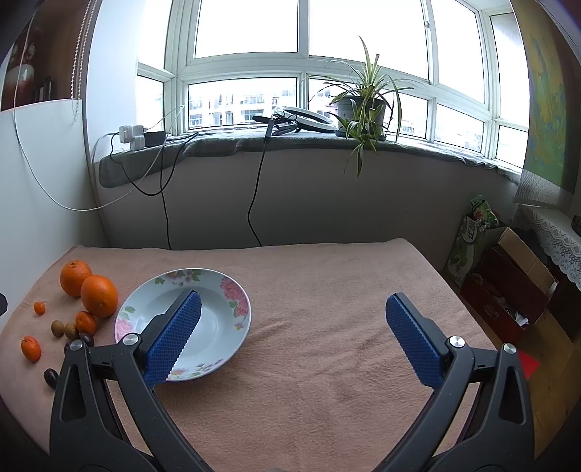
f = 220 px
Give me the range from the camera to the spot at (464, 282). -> around 0.602m
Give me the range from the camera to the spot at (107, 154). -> around 0.472m
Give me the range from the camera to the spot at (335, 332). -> around 0.246m
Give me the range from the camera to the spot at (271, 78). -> around 1.059m
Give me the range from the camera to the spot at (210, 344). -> around 0.221m
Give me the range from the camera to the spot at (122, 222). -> around 0.504m
